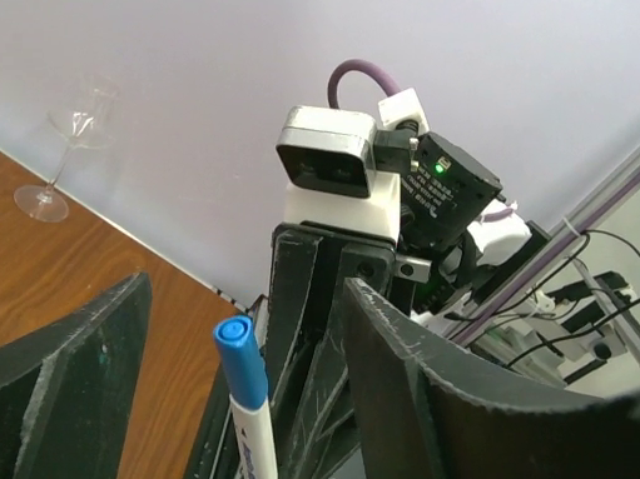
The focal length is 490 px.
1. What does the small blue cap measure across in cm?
approximately 1.2 centimetres
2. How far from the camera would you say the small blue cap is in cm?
approximately 14.2 centimetres
